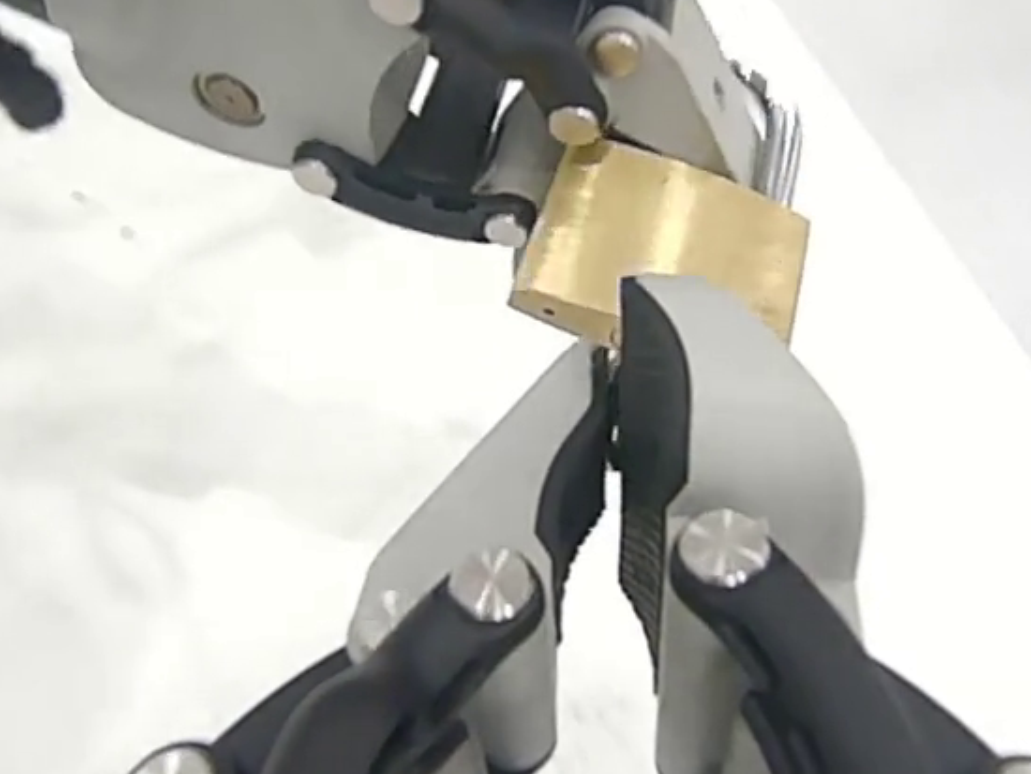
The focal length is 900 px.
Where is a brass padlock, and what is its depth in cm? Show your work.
Pixel: (670, 242)
Endpoints: (537, 221), (796, 301)
Size in pixels = sqrt((796 - 537)**2 + (301 - 221)**2) = 271 px
Real size ~ 4.5 cm
Distance = focal length * real size / size in pixels = 900 * 4.5 / 271 = 14.9 cm
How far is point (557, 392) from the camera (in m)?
0.113
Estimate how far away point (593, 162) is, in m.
0.150
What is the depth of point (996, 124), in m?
1.564
